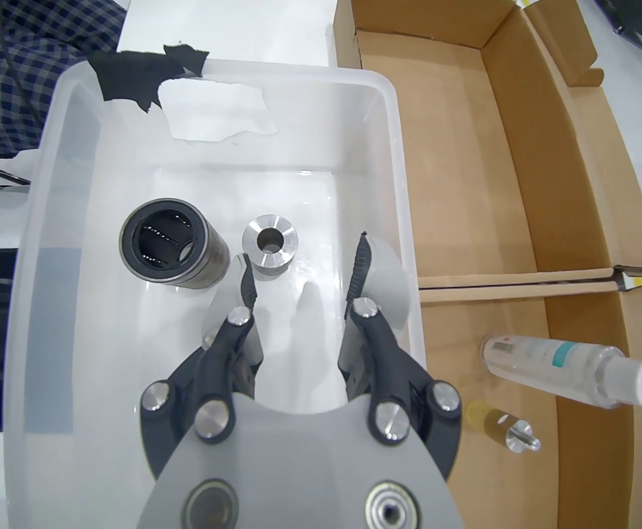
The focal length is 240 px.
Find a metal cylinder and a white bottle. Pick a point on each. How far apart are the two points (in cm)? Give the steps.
Metal cylinder: pixel (168, 241), depth ≈ 17.3 cm
White bottle: pixel (520, 360), depth ≈ 17.8 cm
Gap in the image plane ≈ 28.6 cm
Depth gap = 17.8 - 17.3 = 0.5 cm
Straight-line distance = √(gap in the image plane² + depth gap²) = √(28.6² + 0.5²) = 28.6 cm
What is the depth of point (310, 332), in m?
0.21
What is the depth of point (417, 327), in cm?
12.0
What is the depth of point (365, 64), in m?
0.26
